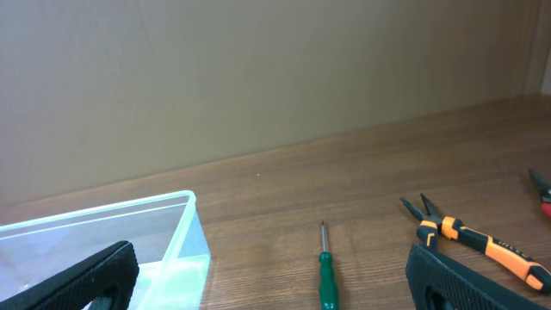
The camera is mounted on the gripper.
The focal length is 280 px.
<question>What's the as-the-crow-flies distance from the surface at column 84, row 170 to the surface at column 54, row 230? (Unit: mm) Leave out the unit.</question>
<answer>330</answer>
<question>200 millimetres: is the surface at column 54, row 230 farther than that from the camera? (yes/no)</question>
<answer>Yes</answer>
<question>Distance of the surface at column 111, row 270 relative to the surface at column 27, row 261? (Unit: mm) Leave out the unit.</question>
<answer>428</answer>
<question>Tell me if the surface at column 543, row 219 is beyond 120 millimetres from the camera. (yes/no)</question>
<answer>Yes</answer>
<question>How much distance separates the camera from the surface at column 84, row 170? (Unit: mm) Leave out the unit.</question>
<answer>644</answer>
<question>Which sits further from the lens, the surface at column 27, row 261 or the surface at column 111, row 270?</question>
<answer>surface at column 27, row 261</answer>
